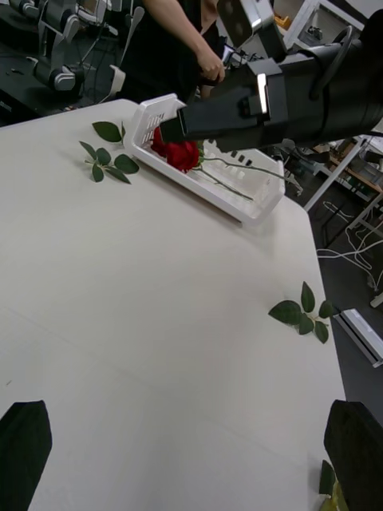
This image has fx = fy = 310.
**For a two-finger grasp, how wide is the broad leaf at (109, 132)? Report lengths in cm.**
Best guess: 5.1 cm.

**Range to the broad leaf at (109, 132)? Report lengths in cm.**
I'd say 73.3 cm.

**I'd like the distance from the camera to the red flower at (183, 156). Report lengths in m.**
0.759 m from the camera.

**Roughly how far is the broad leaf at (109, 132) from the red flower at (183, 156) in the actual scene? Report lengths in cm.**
Estimated: 18.3 cm.

